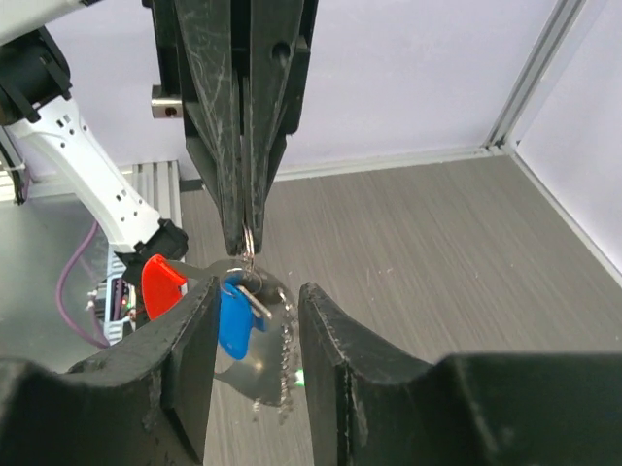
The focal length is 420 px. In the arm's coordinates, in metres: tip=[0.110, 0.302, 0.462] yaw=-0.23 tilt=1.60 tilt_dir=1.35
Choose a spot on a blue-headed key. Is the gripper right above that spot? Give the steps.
Blue-headed key: at (231, 316)
Where the gripper would land: below the image
Gap right in the image ≈ -0.011 m
Gap up in the image ≈ 0.008 m
Image right, in the arm's axes = (cos(yaw), sin(yaw)) = (cos(-0.23), sin(-0.23)) = (0.974, -0.228)
Image up, in the arm's axes = (-sin(yaw), cos(yaw)) = (0.228, 0.974)
Move = gap right · image right + gap up · image up = -0.011 · (0.974, -0.228) + 0.008 · (0.228, 0.974) = (-0.009, 0.010) m
Goal = tip + move = (0.110, 0.302) + (-0.009, 0.010) = (0.101, 0.312) m
Distance to move = √((-0.009)² + 0.010²) = 0.013 m
Lined up (within 0.02 m)? 0.013 < 0.02, so yes
